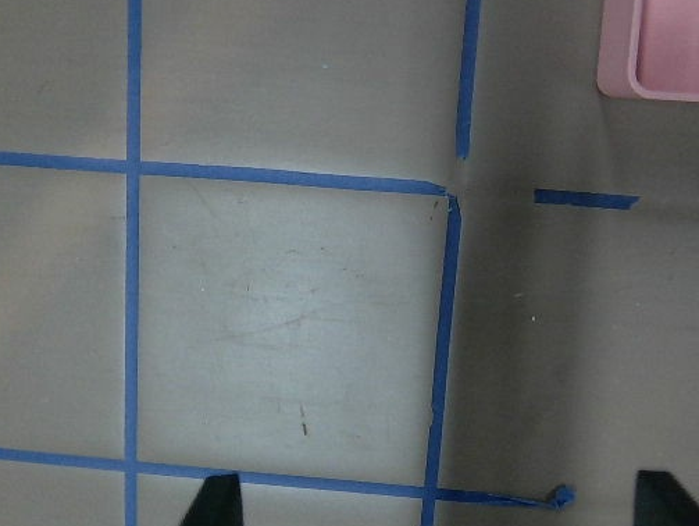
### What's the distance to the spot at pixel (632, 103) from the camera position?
The spot at pixel (632, 103) sits about 17.3in away.

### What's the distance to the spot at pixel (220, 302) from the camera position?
The spot at pixel (220, 302) sits about 19.7in away.

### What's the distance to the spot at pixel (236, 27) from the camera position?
The spot at pixel (236, 27) sits about 18.1in away.

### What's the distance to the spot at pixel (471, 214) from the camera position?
The spot at pixel (471, 214) sits about 18.3in away.

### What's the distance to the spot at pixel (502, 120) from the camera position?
The spot at pixel (502, 120) sits about 17.8in away.

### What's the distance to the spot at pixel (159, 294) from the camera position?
The spot at pixel (159, 294) sits about 19.8in away.

